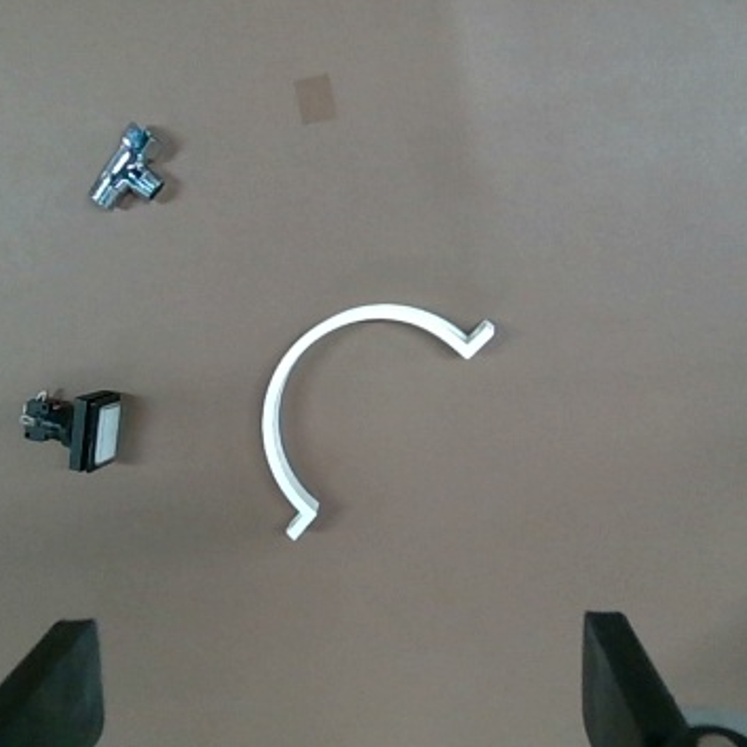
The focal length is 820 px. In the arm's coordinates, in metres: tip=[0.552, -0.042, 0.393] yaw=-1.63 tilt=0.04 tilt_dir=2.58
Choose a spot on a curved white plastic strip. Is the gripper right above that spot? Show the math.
Curved white plastic strip: pixel (378, 313)
Where the gripper would land: (394, 341)
Offset right in the image ~ -0.010 m
Offset up in the image ~ 0.019 m
Image right, in the arm's axes = (cos(yaw), sin(yaw)) = (cos(-1.63), sin(-1.63)) = (-0.059, -0.998)
Image up, in the arm's axes = (-sin(yaw), cos(yaw)) = (0.998, -0.059)
Move = offset right * image right + offset up * image up = -0.010 * (-0.059, -0.998) + 0.019 * (0.998, -0.059) = (0.020, 0.009) m
New position = tip + move = (0.552, -0.042) + (0.020, 0.009) = (0.572, -0.033) m
Length of the move = sqrt(0.020**2 + 0.009**2) = 0.022 m
Lined up (within 0.02 m)? 0.022 >= 0.02, so no
